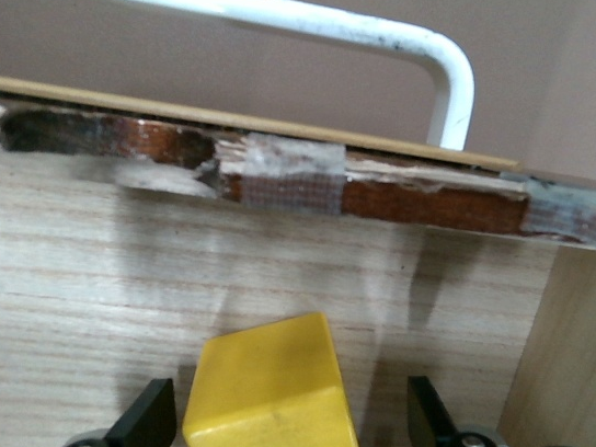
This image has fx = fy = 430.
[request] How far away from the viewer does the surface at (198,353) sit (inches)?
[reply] 6.6 in
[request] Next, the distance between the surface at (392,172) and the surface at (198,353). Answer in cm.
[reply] 11.7 cm
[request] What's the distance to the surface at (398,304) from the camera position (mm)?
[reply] 167 mm
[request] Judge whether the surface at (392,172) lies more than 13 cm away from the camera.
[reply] no
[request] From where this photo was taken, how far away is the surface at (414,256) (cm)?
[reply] 16.2 cm
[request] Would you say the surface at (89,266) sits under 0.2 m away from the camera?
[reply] yes
